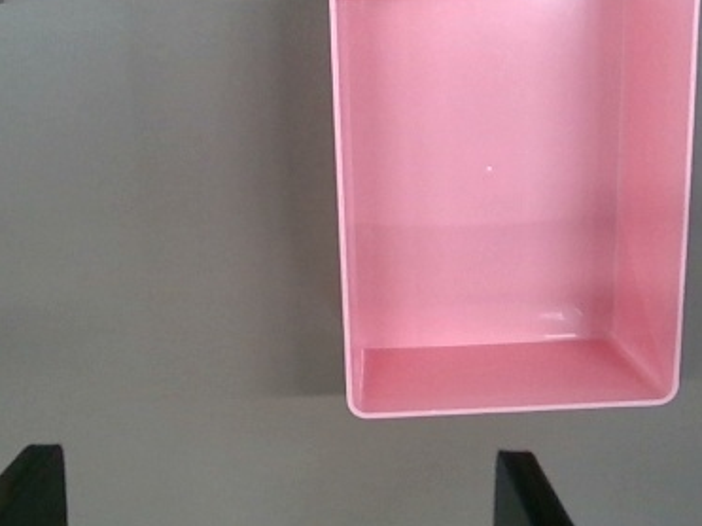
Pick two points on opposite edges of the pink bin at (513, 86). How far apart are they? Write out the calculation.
Physical size ≈ 25.5 cm
Edges: (339, 188), (689, 174)
Size in the image = √((689 − 339)² + (188 − 174)²) = 350 px
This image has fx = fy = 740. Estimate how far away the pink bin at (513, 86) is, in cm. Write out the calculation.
Distance = focal length × physical size / size in the image = 740 × 25.5 / 350 = 53.9 cm
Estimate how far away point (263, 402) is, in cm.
63.7
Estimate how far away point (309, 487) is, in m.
0.654
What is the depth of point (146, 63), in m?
0.578
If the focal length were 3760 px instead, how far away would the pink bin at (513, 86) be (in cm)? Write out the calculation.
Distance = focal length × physical size / size in the image = 3760 × 25.5 / 350 = 273.9 cm
